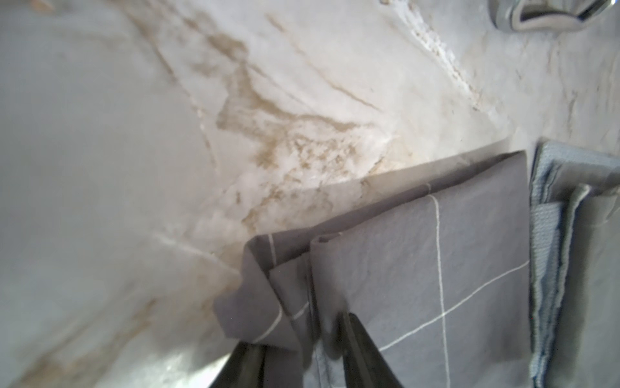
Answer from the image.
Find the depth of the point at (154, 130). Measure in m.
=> Approx. 0.070 m
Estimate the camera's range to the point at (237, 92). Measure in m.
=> Approx. 0.077 m
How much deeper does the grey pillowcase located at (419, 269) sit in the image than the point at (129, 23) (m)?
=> Approx. 0.040 m
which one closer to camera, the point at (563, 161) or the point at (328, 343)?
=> The point at (328, 343)
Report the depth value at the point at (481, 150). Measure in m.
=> Approx. 0.134 m
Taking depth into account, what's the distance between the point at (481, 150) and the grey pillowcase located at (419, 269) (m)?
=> Approx. 0.085 m
